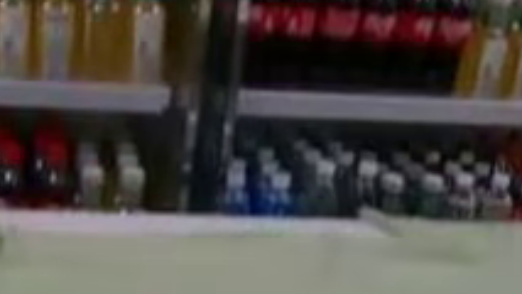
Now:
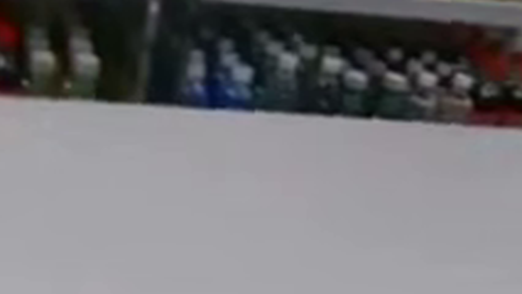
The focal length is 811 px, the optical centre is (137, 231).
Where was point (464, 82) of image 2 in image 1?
[502, 181]
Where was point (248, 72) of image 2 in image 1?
[288, 179]
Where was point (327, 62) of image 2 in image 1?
[364, 167]
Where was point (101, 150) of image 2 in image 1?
[119, 253]
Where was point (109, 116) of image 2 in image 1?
[129, 223]
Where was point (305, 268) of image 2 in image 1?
out of view
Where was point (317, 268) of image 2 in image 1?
out of view
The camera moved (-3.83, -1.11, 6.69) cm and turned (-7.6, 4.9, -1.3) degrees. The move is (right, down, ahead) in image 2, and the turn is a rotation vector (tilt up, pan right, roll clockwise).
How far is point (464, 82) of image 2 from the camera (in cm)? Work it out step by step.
In image 1: (502, 181)
Lens distortion: small
Without the rotation = (502, 181) rotated by (7.6, -4.9, 1.3) degrees = (429, 82)
Parallax in x = 429 - 464 = -35 px
Pixels from centre = 429 - 137 = 292 px
Depth = (focal length · move right - pixels from centre · move ahead) / parallax = (811 · (-3.83) - 292 · 6.69) / (-35) = (-3106.13 - 1953.48) / (-35) = -5059.61 / (-35) = 144.6 cm
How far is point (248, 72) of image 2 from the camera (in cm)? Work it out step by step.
In image 1: (288, 179)
Lens distortion: small
Without the rotation = (288, 179) rotated by (7.6, -4.9, 1.3) degrees = (221, 73)
Parallax in x = 221 - 248 = -27 px
Pixels from centre = 221 - 137 = 84 px
Depth = (focal length · move right - pixels from centre · move ahead) / parallax = (811 · (-3.83) - 84 · 6.69) / (-27) = (-3106.13 - 561.96) / (-27) = -3668.09 / (-27) = 135.9 cm
